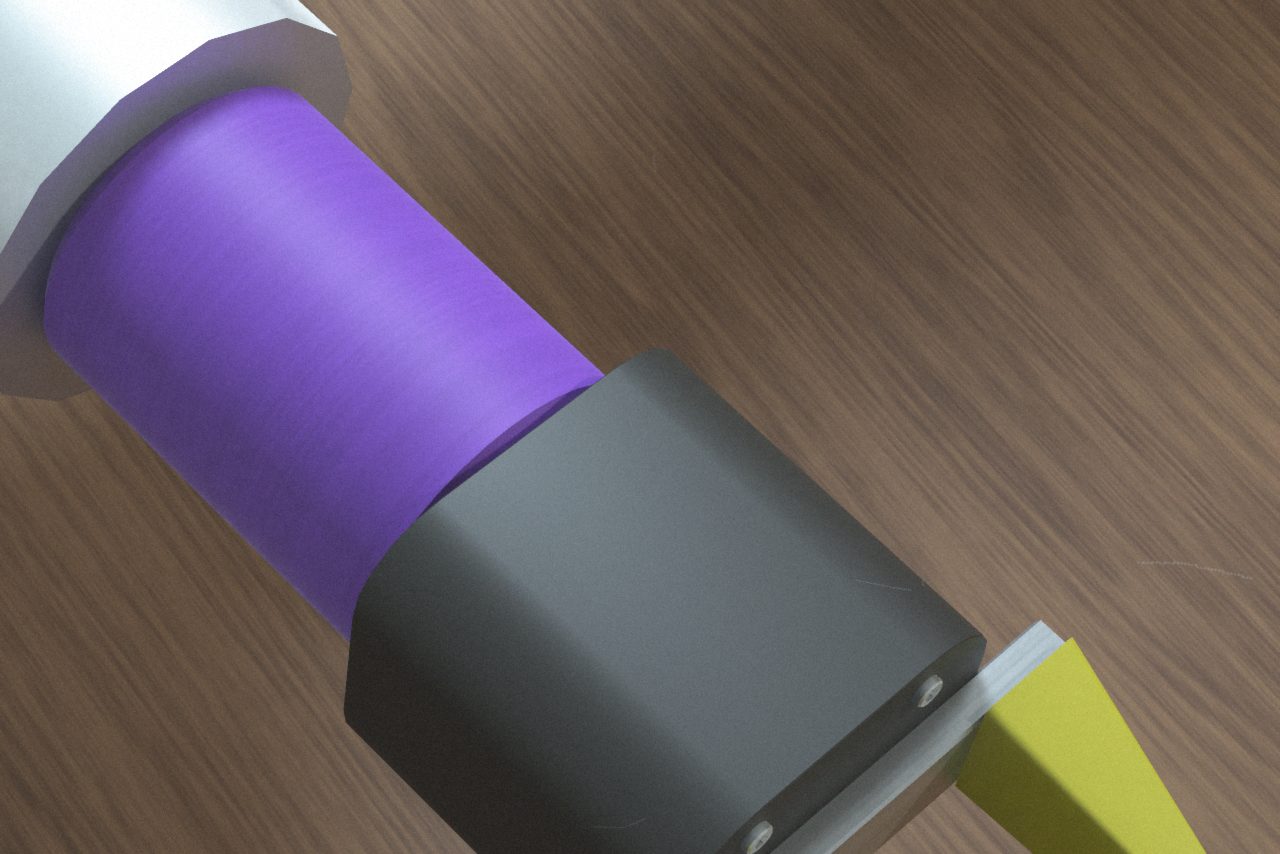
**Question:** I'd like the distance from the camera to the surface at (154,205). Answer in inches. Roughly is fine. Number only.
**Answer:** 20

**Question:** If I'm looking through this camera, how far away is the surface at (479,762)? Answer in inches. Roughly is fine. Number only.
**Answer:** 19

**Question:** Depth to the surface at (1052,9), please. Answer in inches. Roughly is fine. Number only.
**Answer:** 29

**Question:** I want to know how far the surface at (305,123) is from the camera. Answer in inches. Roughly is fine. Number only.
**Answer:** 21

**Question:** How far away from the viewer does the surface at (372,439) sit? Answer in inches. Roughly is fine. Number only.
**Answer:** 20

